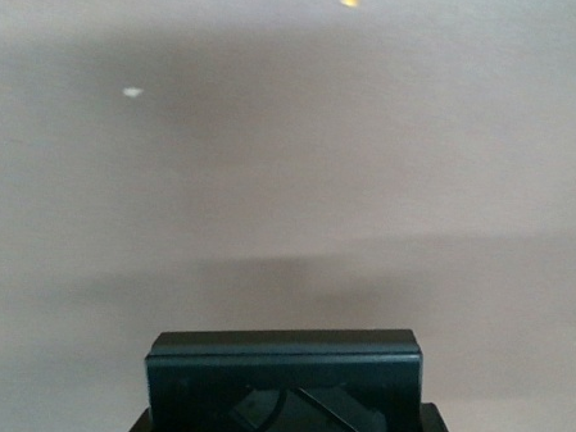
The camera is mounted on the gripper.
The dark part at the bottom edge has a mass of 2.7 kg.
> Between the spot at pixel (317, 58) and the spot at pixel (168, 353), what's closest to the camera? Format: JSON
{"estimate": "spot at pixel (168, 353)"}
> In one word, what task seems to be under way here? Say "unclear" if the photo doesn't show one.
Unclear
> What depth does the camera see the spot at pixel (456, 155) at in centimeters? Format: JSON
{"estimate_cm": 18.5}
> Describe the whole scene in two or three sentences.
The view is mostly a plain, greyish surface with soft shadows across it. A dark, blocky part, probably belonging to the gripper, sticks up from the bottom edge. Two tiny bits, one whitish and one yellow, show up in the upper part of the view.
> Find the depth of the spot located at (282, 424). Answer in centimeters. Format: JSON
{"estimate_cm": 12.5}
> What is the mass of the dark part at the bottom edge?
2.7 kg
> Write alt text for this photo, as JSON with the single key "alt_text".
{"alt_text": "A dark, blocky part at the bottom edge in front of a plain greyish surface with soft shadows and two tiny specks, one whitish and one yellow."}
